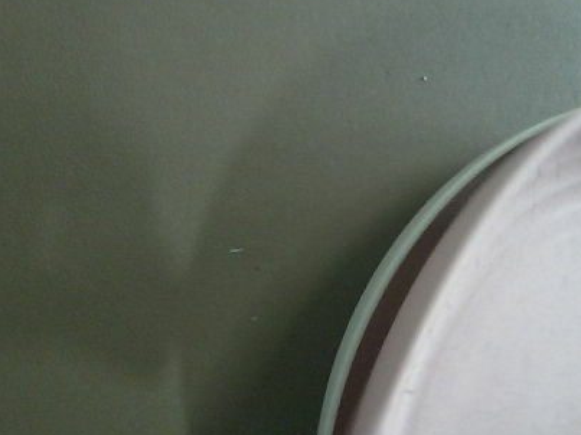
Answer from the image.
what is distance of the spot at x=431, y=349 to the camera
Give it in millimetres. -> About 213 millimetres.
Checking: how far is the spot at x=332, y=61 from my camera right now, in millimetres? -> Roughly 197 millimetres from the viewpoint.
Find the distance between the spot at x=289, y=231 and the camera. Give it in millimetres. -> 201 millimetres or so.
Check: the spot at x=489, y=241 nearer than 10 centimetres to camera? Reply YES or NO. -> NO
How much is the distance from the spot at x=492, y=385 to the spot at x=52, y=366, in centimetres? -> It's about 14.0 centimetres.
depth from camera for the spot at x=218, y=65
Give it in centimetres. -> 18.5 centimetres from the camera.
